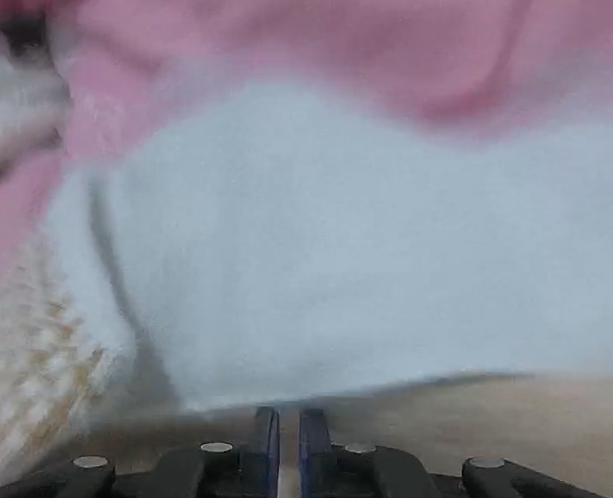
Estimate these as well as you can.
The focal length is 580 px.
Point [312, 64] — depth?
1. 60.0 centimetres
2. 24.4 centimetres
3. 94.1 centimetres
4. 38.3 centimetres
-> 2.
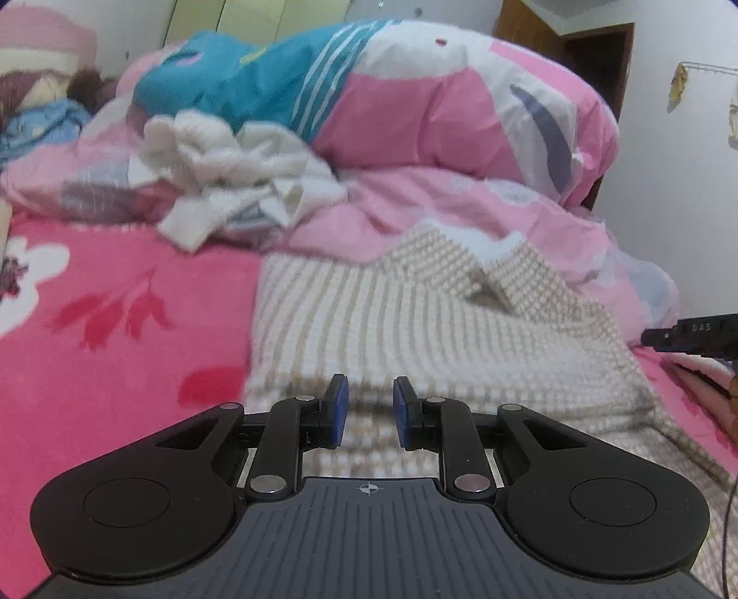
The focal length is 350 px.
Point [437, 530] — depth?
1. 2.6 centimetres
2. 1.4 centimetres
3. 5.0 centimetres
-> 3.
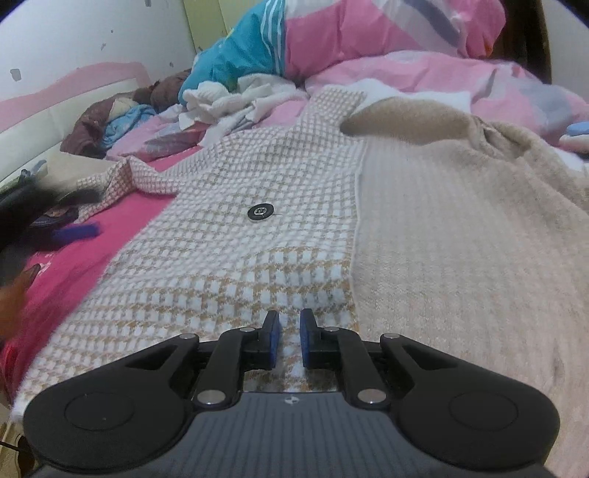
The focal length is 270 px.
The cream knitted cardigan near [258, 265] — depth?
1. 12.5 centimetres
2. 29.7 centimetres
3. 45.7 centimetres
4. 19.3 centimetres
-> 4.
